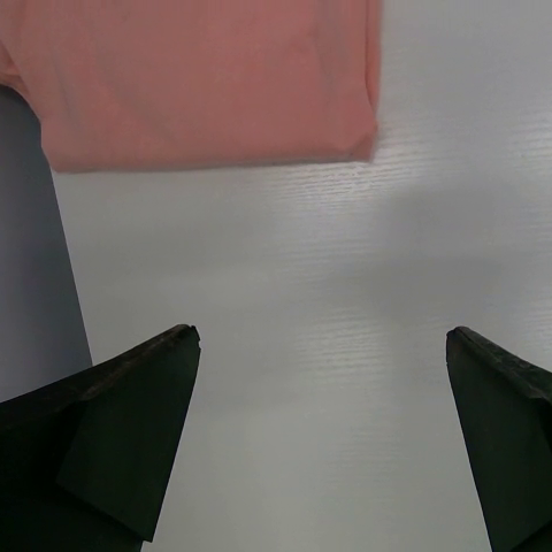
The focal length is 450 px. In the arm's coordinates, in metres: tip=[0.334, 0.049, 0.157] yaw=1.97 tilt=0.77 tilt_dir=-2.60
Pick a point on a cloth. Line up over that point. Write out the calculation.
Cloth: pixel (132, 83)
Where the gripper would land: (360, 278)
Offset right in the image ≈ -0.127 m
Offset up in the image ≈ 0.115 m
Image right, in the arm's axes = (cos(yaw), sin(yaw)) = (cos(1.97), sin(1.97)) = (-0.389, 0.921)
Image up, in the arm's axes = (-sin(yaw), cos(yaw)) = (-0.921, -0.389)
Move = offset right × image right + offset up × image up = -0.127 × (-0.389, 0.921) + 0.115 × (-0.921, -0.389) = (-0.057, -0.162) m
Target = tip + move = (0.334, 0.049) + (-0.057, -0.162) = (0.277, -0.113) m
Distance to move = √((-0.057)² + (-0.162)²) = 0.172 m
Lined up already (within 0.02 m)? 0.172 ≥ 0.02, so no
